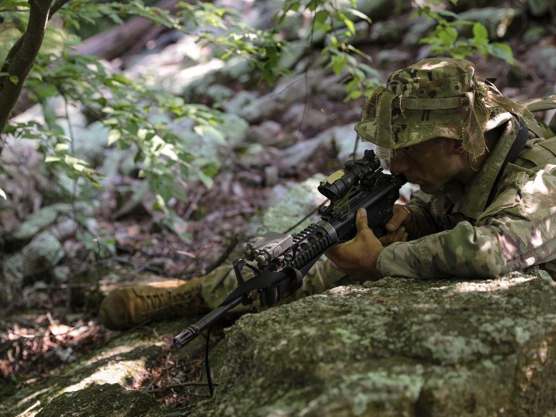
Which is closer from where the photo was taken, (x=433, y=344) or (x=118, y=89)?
(x=433, y=344)

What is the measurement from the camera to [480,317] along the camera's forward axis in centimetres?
184

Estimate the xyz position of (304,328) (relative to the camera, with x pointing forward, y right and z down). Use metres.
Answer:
(1.93, 0.11, 0.50)

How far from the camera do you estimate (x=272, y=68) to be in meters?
4.00

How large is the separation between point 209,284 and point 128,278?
1607 mm

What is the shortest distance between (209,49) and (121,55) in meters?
2.79

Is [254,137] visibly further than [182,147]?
Yes

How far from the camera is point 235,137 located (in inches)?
336

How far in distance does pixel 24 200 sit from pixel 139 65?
7.85 metres

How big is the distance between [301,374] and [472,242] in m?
1.09

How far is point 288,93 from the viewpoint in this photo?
10013 millimetres

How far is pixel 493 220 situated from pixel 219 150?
5.93 meters

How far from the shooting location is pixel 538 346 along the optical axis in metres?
1.70

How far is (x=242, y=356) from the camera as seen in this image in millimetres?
1960

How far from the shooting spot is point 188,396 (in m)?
2.93

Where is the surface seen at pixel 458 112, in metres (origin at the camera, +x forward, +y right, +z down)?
(2.70, 1.06, -0.57)

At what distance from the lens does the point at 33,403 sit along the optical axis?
3253 mm

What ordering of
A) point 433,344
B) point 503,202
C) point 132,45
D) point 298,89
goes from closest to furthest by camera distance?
point 433,344, point 503,202, point 298,89, point 132,45

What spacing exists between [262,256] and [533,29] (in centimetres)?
916

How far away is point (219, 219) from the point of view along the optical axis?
6336mm

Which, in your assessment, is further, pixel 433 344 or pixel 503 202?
pixel 503 202

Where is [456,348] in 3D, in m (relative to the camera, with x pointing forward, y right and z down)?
(1.70, 0.66, 0.52)

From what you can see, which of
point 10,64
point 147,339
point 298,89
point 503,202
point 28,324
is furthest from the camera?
point 298,89
